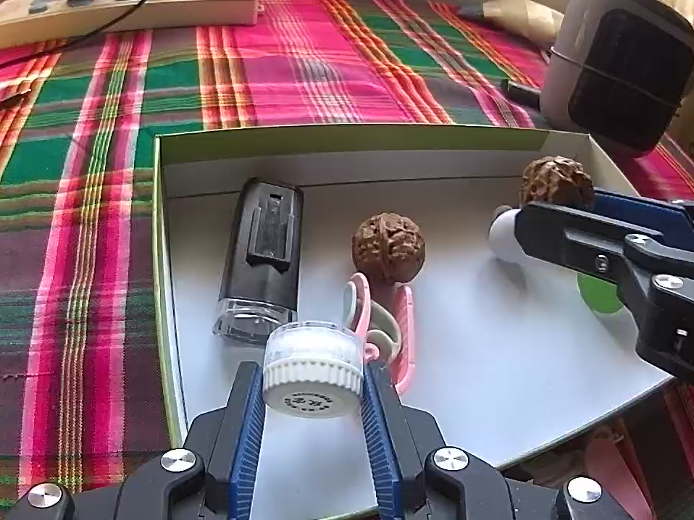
The span of the white round gadget at (x=312, y=364) from edge to edge is 2.6 cm.
The distance between the lens and the white round gadget at (x=312, y=364) is 11.0 cm.
